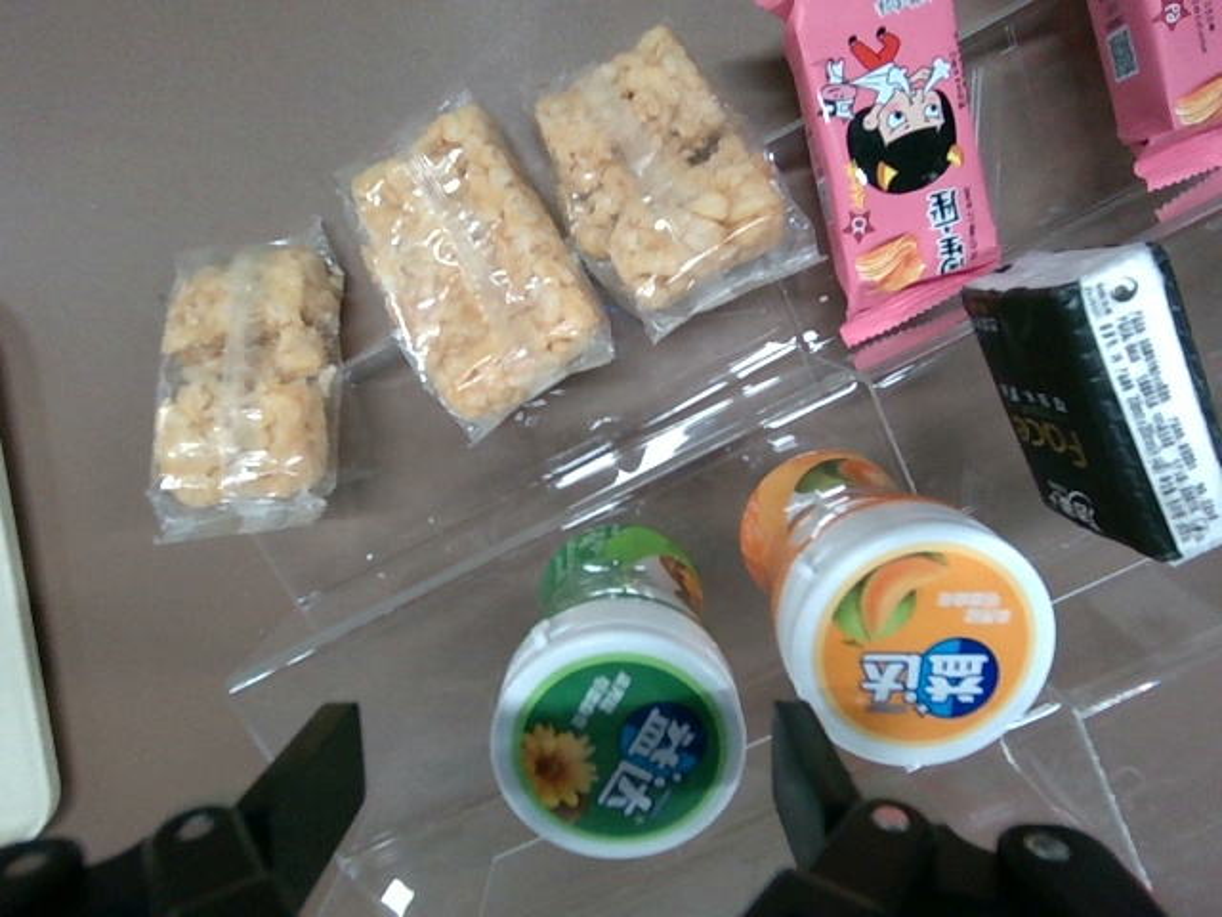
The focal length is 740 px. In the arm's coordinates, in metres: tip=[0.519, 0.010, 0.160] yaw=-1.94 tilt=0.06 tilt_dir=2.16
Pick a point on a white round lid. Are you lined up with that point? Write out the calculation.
White round lid: at (615, 740)
Going straight down, the gripper lands at: (573, 712)
Error right in the picture ≈ 0.009 m
Error up in the picture ≈ -0.005 m
Picture right, in the arm's axes = (cos(yaw), sin(yaw)) = (cos(-1.94), sin(-1.94)) = (-0.361, -0.933)
Picture up, in the arm's axes = (-sin(yaw), cos(yaw)) = (0.933, -0.361)
Move = error right × picture right + error up × picture up = 0.009 × (-0.361, -0.933) + (-0.005) × (0.933, -0.361) = (-0.008, -0.007) m
Goal = tip + move = (0.519, 0.010) + (-0.008, -0.007) = (0.511, 0.003) m
Distance to move = √((-0.008)² + (-0.007)²) = 0.011 m
Lined up (within 0.02 m)? 0.011 < 0.02, so yes
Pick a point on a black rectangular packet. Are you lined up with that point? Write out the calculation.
Black rectangular packet: at (1112, 402)
Going straight down, the gripper lands at: (573, 712)
Error right in the picture ≈ 0.123 m
Error up in the picture ≈ 0.060 m
Picture right, in the arm's axes = (cos(yaw), sin(yaw)) = (cos(-1.94), sin(-1.94)) = (-0.361, -0.933)
Picture up, in the arm's axes = (-sin(yaw), cos(yaw)) = (0.933, -0.361)
Move = error right × picture right + error up × picture up = 0.123 × (-0.361, -0.933) + 0.060 × (0.933, -0.361) = (0.012, -0.136) m
Goal = tip + move = (0.519, 0.010) + (0.012, -0.136) = (0.531, -0.126) m
Distance to move = √(0.012² + (-0.136)²) = 0.137 m
Lined up (within 0.02 m)? 0.137 ≥ 0.02, so no
